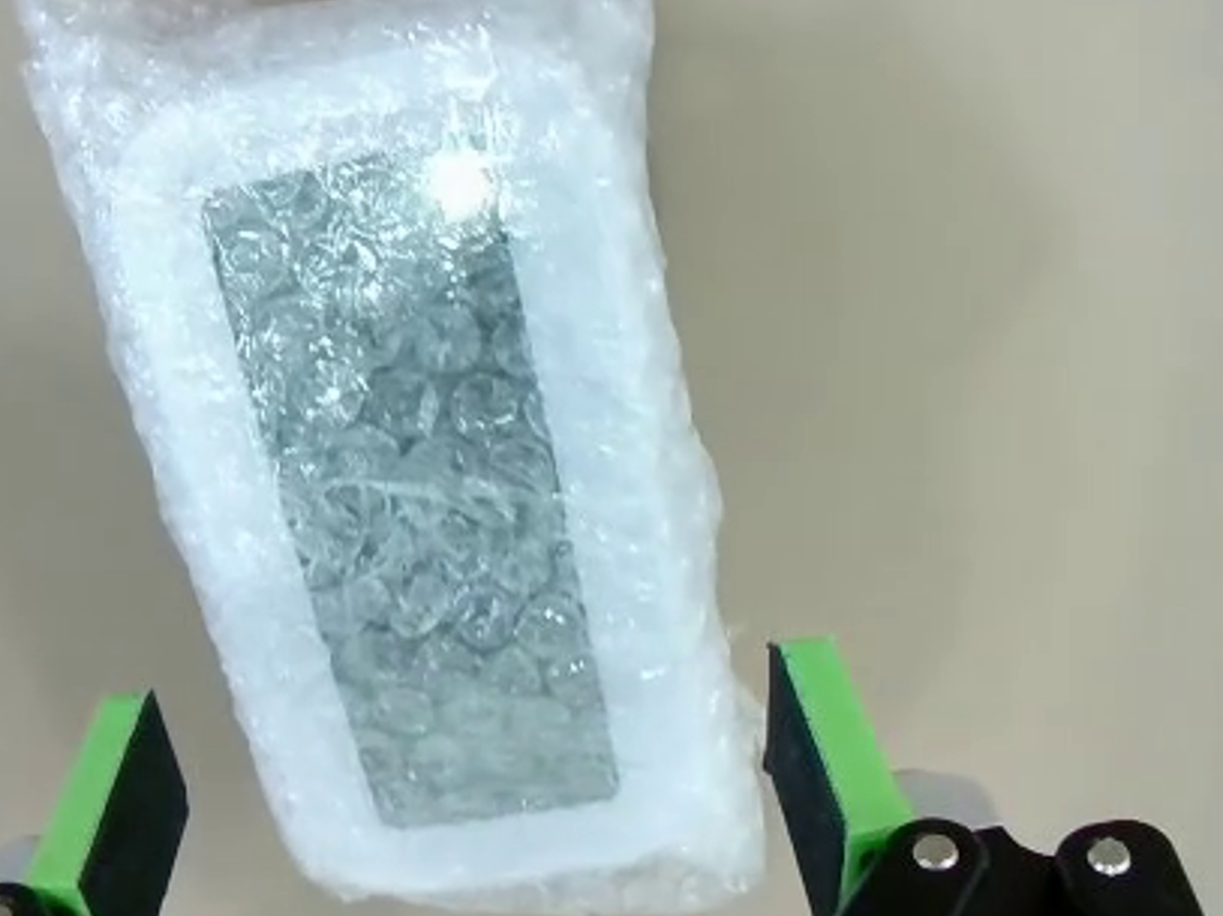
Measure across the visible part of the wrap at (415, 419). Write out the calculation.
Real span ≈ 7.6 cm
Edges: (152, 456), (679, 383)
Span in the image = √((679 − 152)² + (456 − 383)²) = 532 px
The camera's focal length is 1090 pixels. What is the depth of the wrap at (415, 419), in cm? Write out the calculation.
Depth = focal length × real span ÷ span in the image = 1090 × 7.6 ÷ 532 = 15.6 cm
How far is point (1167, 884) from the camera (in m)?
0.079
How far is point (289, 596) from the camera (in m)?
0.160
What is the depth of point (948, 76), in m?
0.185
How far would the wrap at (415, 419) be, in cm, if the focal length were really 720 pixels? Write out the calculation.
Depth = focal length × real span ÷ span in the image = 720 × 7.6 ÷ 532 = 10.3 cm
